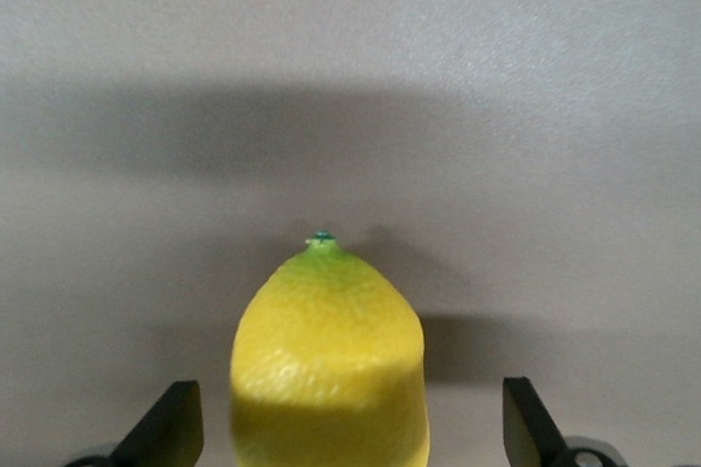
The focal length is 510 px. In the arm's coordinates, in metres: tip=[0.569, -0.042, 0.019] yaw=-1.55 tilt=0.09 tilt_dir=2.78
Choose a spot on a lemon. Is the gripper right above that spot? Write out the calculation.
Lemon: at (327, 369)
Going straight down, the gripper lands at: (352, 385)
Offset right in the image ~ -0.002 m
Offset up in the image ~ 0.027 m
Image right, in the arm's axes = (cos(yaw), sin(yaw)) = (cos(-1.55), sin(-1.55)) = (0.021, -1.000)
Image up, in the arm's axes = (-sin(yaw), cos(yaw)) = (1.000, 0.021)
Move = offset right * image right + offset up * image up = -0.002 * (0.021, -1.000) + 0.027 * (1.000, 0.021) = (0.027, 0.003) m
New position = tip + move = (0.569, -0.042) + (0.027, 0.003) = (0.596, -0.039) m
Length of the move = sqrt(0.027**2 + 0.003**2) = 0.027 m
Lined up (within 0.02 m)? 0.027 >= 0.02, so no
